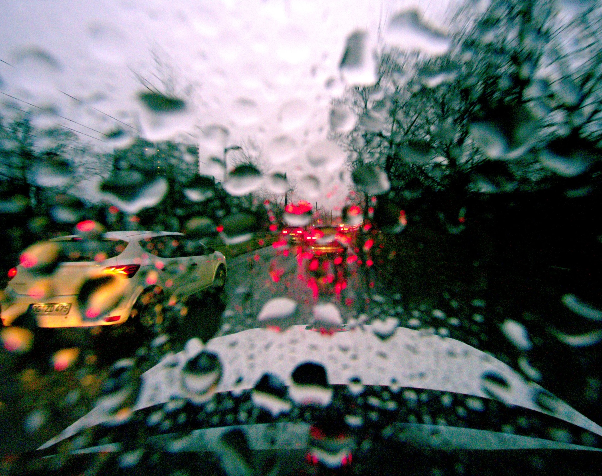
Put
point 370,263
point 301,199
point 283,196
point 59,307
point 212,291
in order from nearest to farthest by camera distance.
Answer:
point 59,307
point 212,291
point 370,263
point 283,196
point 301,199

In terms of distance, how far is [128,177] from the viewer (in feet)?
70.7

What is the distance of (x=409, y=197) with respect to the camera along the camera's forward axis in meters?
24.1

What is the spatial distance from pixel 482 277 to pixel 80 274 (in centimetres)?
629

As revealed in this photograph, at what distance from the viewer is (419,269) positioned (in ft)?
22.5

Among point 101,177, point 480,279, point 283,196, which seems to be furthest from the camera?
point 101,177

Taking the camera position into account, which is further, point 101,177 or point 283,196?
point 101,177

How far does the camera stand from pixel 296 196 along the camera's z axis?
133ft

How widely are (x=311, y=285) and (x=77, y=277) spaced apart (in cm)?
804

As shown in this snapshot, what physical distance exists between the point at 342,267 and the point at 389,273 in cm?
313

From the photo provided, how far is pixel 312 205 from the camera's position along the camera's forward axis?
10.7 m

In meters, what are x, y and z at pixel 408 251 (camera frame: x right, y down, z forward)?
(4.24, 0.52, 9.94)

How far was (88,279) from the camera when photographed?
3295 mm

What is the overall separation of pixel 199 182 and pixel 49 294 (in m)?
30.0

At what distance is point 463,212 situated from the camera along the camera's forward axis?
10266mm

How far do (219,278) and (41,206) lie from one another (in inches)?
1377

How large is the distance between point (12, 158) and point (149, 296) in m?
36.3

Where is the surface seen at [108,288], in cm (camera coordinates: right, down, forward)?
(-230, 60, 345)

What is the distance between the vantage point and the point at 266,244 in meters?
21.3

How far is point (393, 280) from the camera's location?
669 cm

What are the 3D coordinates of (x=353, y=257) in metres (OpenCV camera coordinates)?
(2.18, 0.76, 10.42)

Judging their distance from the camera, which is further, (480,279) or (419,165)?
(419,165)

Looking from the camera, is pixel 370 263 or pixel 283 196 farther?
pixel 283 196
